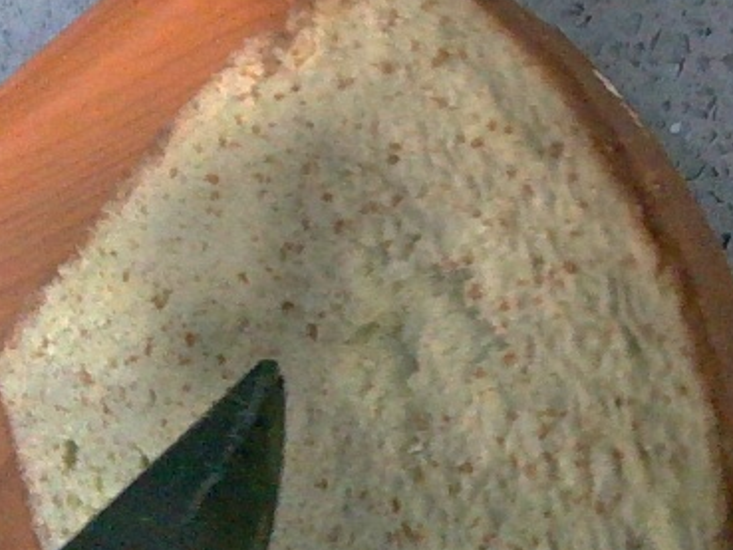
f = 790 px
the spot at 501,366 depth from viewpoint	8.8 centimetres
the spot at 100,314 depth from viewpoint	14.9 centimetres
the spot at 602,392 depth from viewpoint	7.9 centimetres
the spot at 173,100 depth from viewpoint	18.3 centimetres
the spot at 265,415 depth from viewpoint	9.3 centimetres
